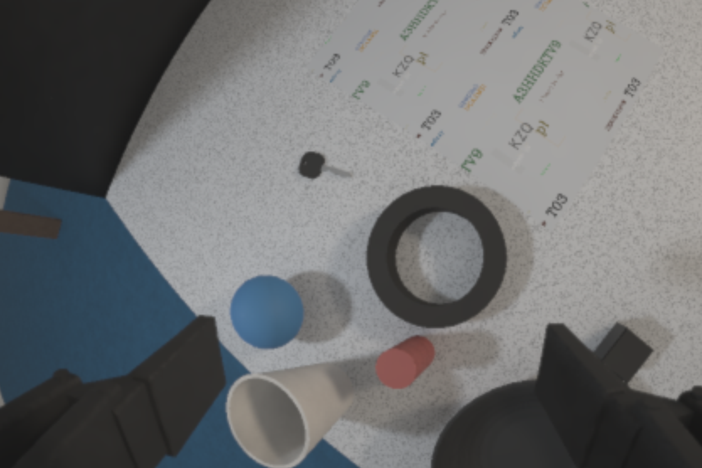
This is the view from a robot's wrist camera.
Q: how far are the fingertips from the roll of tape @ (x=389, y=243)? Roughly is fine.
My estimate: 19 cm.

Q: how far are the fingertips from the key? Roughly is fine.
My estimate: 27 cm.

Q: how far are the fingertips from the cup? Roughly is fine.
My estimate: 23 cm.

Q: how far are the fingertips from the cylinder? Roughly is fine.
My estimate: 15 cm.

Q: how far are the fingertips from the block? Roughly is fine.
My estimate: 21 cm.

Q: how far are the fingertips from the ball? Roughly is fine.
My estimate: 21 cm.

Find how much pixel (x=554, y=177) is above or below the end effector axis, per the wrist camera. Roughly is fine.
5 cm up.

